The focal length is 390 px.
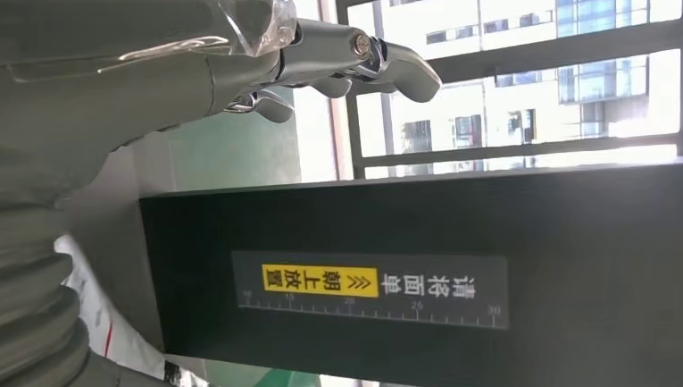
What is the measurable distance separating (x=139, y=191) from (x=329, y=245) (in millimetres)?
161

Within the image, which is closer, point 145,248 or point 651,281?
point 651,281

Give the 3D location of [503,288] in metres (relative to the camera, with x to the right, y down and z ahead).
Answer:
(0.084, 0.049, 0.201)

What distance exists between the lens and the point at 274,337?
0.263 meters

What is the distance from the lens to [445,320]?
0.216 meters

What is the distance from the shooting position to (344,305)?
0.239 metres

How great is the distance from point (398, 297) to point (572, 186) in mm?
108

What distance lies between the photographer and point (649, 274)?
177 millimetres

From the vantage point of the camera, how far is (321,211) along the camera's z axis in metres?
0.234

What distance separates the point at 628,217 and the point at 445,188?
0.271 feet

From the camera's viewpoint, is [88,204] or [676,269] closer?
[676,269]

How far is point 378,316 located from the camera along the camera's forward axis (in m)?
0.231

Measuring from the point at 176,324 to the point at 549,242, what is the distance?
265 millimetres

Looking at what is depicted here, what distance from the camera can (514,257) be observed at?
0.197m

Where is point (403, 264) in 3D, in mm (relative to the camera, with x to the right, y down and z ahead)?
(35, 40, 219)

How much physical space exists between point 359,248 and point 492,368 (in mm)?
97

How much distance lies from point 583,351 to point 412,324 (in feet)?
0.279

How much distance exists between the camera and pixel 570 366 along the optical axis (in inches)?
7.72

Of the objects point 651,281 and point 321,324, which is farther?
point 321,324

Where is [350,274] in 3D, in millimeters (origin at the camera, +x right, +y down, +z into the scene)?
(5, 49, 233)

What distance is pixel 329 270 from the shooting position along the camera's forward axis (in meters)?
0.238
